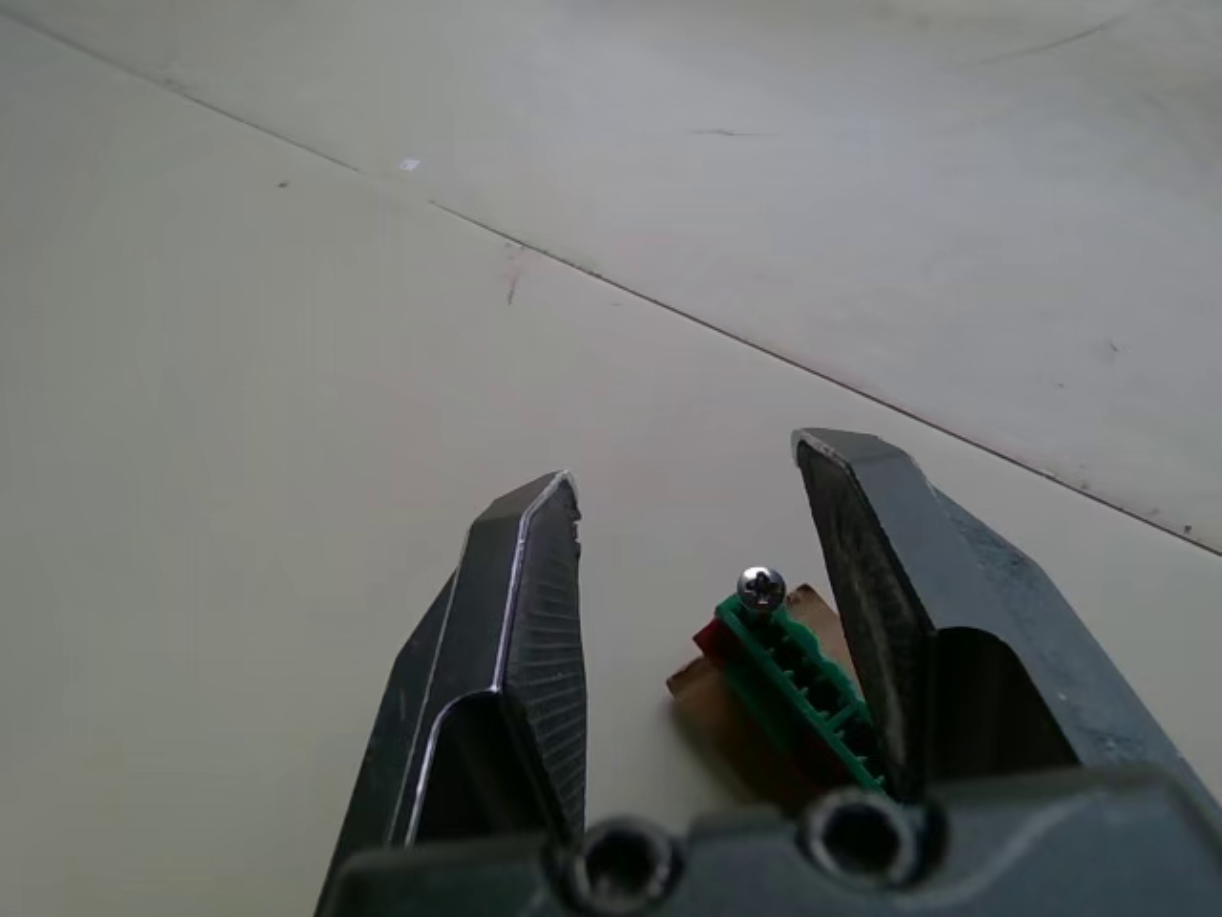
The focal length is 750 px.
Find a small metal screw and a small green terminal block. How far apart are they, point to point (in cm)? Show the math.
Small metal screw: pixel (760, 587), depth ≈ 9.9 cm
Small green terminal block: pixel (778, 673), depth ≈ 9.7 cm
Gap in the image plane ≈ 1.1 cm
Depth gap = 9.9 - 9.7 = 0.2 cm
Straight-line distance = √(gap in the image plane² + depth gap²) = √(1.1² + 0.2²) = 1.1 cm
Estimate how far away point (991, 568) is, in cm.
6.4
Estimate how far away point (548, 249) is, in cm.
17.1
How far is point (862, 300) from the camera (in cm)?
15.5
